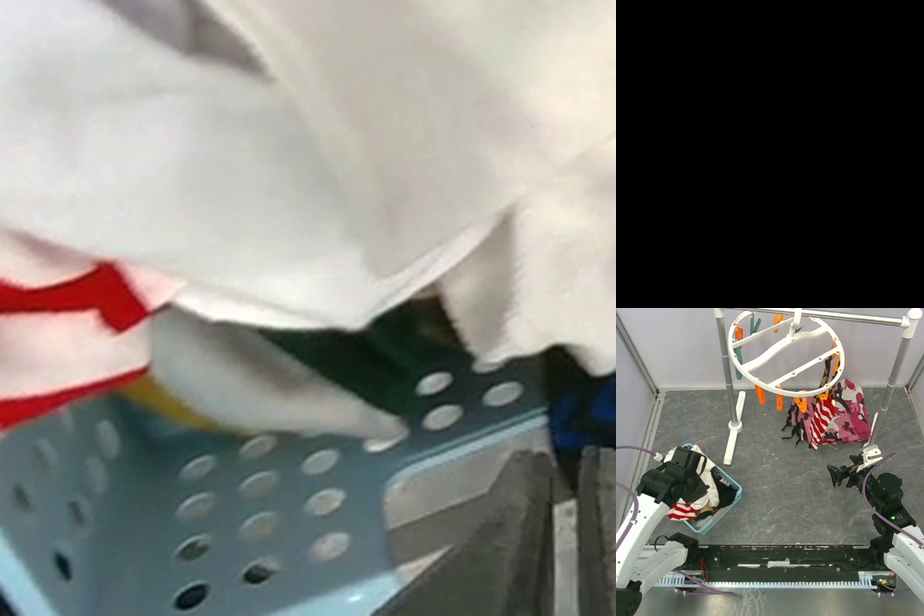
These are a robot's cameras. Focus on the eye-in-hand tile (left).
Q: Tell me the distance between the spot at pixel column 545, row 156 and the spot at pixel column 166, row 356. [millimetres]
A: ~109 mm.
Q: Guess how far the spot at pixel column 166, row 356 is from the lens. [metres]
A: ~0.262 m.
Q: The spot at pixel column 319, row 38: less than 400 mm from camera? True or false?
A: True.
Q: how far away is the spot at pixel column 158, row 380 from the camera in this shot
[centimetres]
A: ~26.9 cm.
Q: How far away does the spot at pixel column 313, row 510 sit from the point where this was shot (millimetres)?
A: ~253 mm.
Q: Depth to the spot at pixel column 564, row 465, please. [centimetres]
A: ~21.6 cm.
